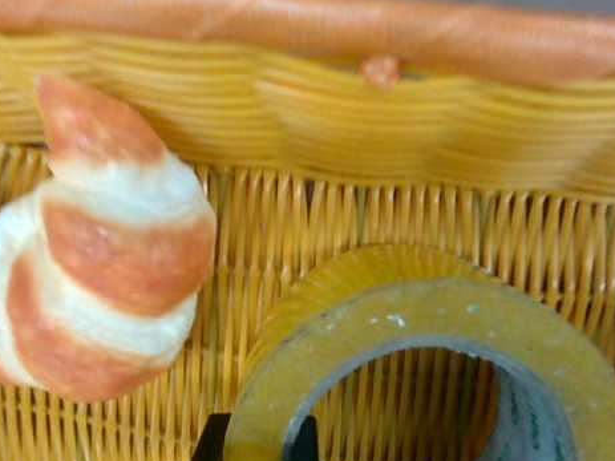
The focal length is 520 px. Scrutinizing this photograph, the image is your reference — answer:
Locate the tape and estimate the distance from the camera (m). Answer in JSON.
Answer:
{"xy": [554, 360], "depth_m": 0.123}

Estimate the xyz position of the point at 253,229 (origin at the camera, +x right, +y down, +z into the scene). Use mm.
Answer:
(-19, 0, 175)

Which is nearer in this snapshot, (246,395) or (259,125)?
(246,395)

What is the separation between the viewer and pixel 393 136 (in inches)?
5.63

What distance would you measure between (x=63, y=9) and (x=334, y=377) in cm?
10.2

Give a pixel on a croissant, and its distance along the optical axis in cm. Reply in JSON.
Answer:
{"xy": [64, 280], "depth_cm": 12.8}

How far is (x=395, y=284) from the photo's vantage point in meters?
0.123

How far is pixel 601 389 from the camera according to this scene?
0.124m

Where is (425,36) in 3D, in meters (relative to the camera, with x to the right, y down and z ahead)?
(0.025, -0.040, 0.111)

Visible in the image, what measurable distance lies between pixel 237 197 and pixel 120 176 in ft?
0.172

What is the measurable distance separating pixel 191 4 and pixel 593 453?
0.141 meters

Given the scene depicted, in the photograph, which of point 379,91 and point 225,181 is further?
point 225,181

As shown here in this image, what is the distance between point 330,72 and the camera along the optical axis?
0.120m

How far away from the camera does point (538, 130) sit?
13.5 cm

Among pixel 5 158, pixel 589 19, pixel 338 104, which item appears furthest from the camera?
pixel 5 158

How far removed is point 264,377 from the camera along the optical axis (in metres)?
0.125

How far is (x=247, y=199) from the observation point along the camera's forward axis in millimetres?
174

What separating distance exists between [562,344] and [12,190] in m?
0.170

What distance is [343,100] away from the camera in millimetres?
129
